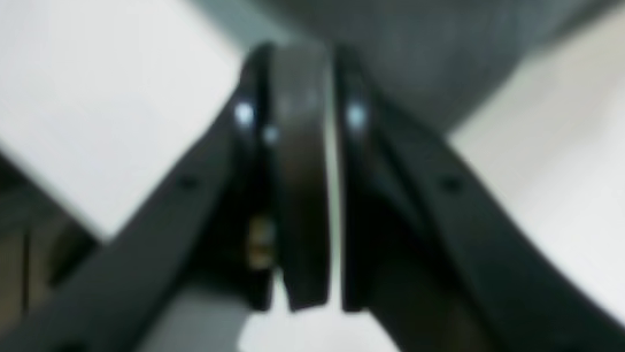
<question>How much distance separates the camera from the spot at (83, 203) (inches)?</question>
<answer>Around 8.8 in.</answer>
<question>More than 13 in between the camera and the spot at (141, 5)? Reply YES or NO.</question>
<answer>NO</answer>
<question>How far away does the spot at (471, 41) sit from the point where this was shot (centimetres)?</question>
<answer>About 19.3 cm.</answer>
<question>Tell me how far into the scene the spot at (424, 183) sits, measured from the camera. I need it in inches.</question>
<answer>About 3.3 in from the camera.</answer>
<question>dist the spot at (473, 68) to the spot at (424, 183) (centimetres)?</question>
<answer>About 12.2 cm.</answer>
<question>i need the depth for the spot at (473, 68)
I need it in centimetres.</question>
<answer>19.5 cm.</answer>
